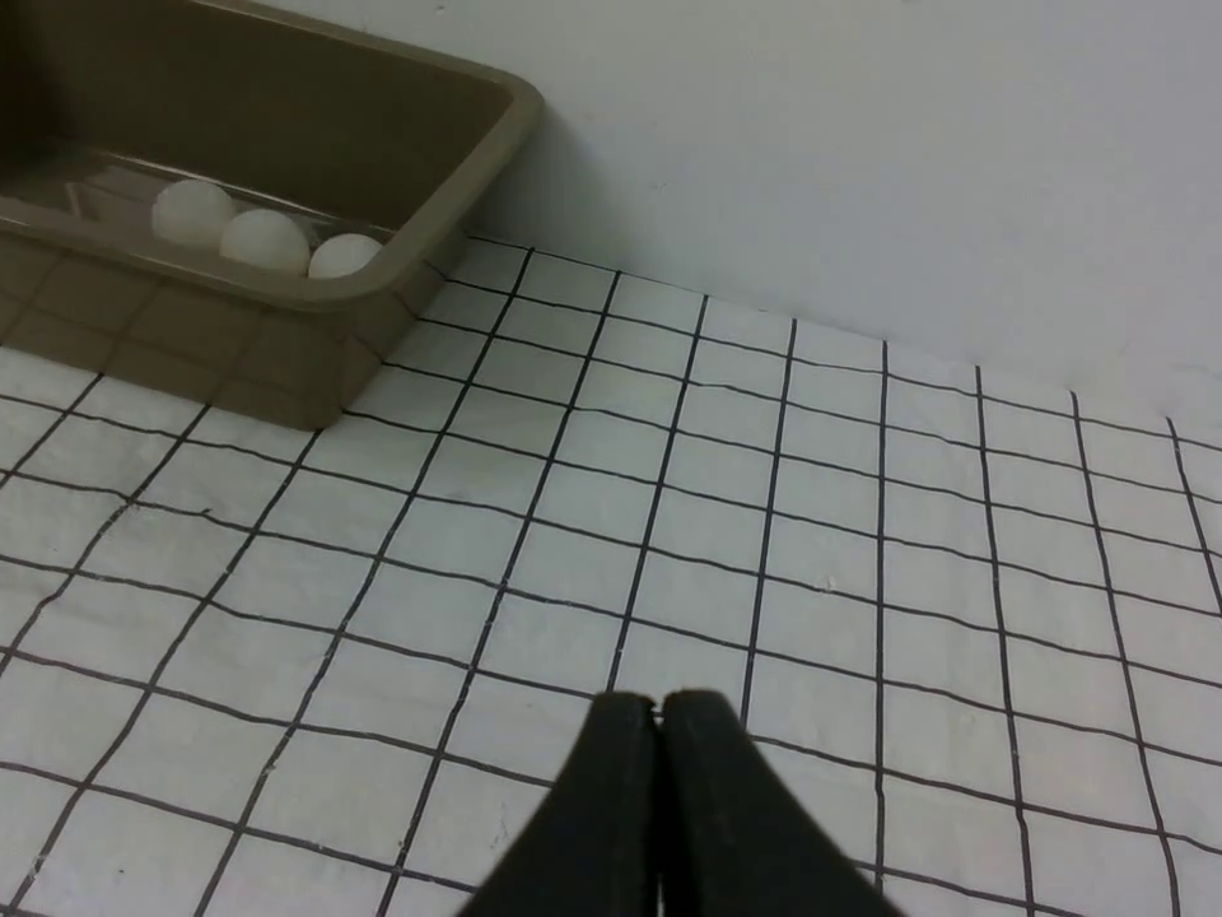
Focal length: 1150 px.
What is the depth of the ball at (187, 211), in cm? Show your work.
Physical size ≈ 3.3 cm
Edges: (154, 203), (228, 222)
Apparent size = √((228 − 154)² + (222 − 203)²) = 76 px
Depth = focal length × physical size ÷ apparent size = 1150 × 3.3 ÷ 76 = 49.9 cm
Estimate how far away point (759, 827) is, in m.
0.087
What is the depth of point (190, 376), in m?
0.469
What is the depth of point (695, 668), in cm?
41.7
